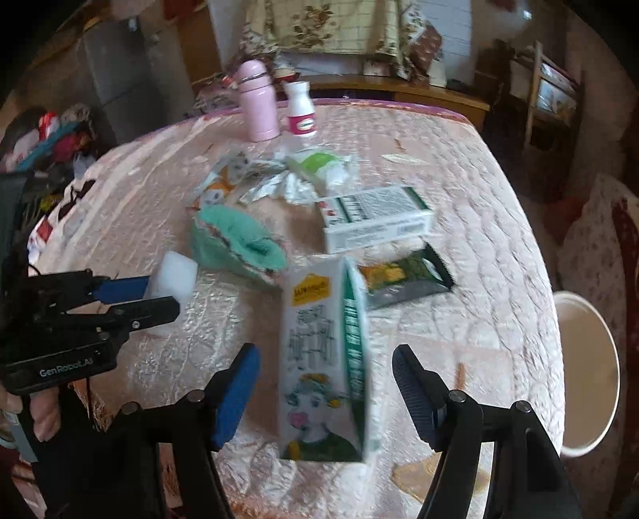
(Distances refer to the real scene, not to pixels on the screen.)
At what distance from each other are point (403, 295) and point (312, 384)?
0.092m

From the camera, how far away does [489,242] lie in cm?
21.4

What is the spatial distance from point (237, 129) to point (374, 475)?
65.4cm

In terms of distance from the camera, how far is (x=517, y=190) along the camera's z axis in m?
0.958

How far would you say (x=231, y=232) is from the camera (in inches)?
7.45

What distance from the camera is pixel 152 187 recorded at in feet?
1.201

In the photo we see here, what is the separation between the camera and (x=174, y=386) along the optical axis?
0.513 ft

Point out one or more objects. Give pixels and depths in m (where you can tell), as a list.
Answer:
- white bin (587, 375)
- white milk carton (323, 359): 0.120 m
- green box (375, 223): 0.200 m
- dark wrapper (407, 279): 0.166 m

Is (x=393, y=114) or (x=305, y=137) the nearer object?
(x=305, y=137)

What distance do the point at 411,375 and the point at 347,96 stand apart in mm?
1526

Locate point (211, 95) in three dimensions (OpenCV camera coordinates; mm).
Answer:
(-703, -1168, 1092)

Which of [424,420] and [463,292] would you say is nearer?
[424,420]

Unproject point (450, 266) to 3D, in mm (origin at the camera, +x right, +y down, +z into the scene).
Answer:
(115, -14, 202)

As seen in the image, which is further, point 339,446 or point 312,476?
point 312,476

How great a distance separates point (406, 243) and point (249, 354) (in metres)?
0.174

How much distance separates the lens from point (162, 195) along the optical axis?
0.337 m

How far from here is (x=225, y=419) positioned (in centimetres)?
7.1

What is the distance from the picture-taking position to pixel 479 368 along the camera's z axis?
14.5cm
